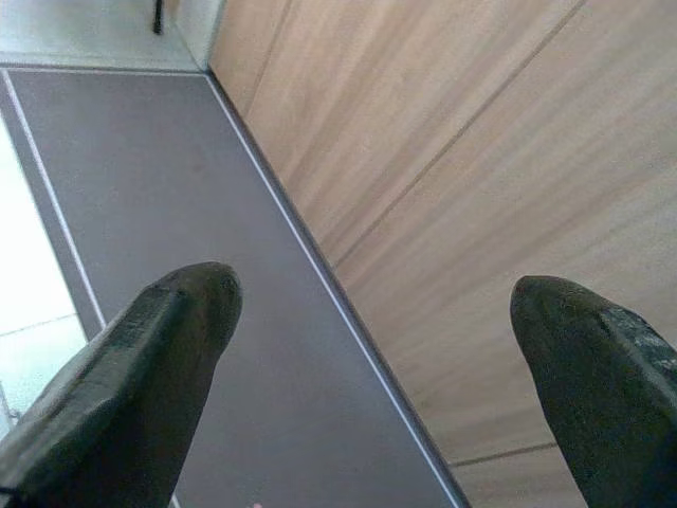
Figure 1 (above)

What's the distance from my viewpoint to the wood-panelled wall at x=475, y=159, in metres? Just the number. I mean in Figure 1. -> 0.614
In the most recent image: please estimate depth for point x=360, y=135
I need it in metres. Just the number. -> 0.789
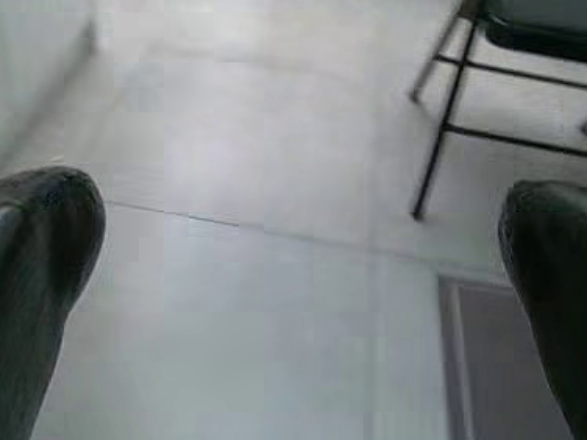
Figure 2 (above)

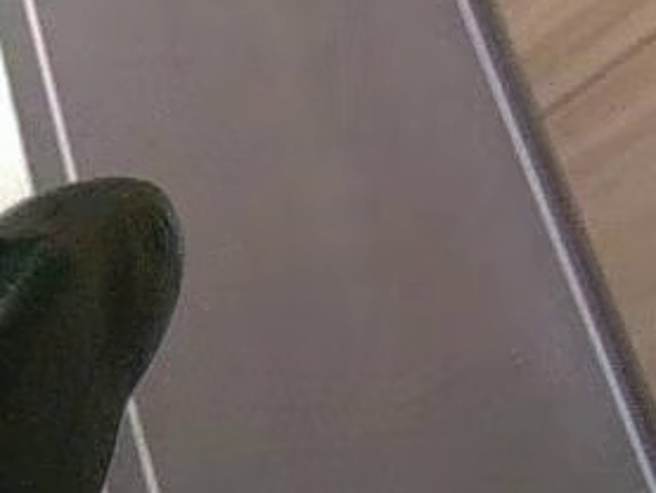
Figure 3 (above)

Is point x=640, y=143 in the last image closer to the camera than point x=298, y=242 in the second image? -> yep
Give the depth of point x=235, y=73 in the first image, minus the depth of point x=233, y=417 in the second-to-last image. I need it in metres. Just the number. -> 0.188
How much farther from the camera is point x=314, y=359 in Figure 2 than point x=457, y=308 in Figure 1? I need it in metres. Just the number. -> 0.203
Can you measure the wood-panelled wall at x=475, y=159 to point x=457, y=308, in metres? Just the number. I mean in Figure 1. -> 0.252
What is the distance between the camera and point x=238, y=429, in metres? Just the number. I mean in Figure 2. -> 0.845
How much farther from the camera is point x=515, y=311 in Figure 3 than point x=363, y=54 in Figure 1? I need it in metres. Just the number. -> 0.135
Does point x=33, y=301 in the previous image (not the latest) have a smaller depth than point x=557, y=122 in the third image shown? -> yep
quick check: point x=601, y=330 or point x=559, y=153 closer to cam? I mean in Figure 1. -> point x=601, y=330
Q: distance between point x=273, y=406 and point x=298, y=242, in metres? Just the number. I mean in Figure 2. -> 0.298
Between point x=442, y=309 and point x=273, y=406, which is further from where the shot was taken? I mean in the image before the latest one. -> point x=442, y=309
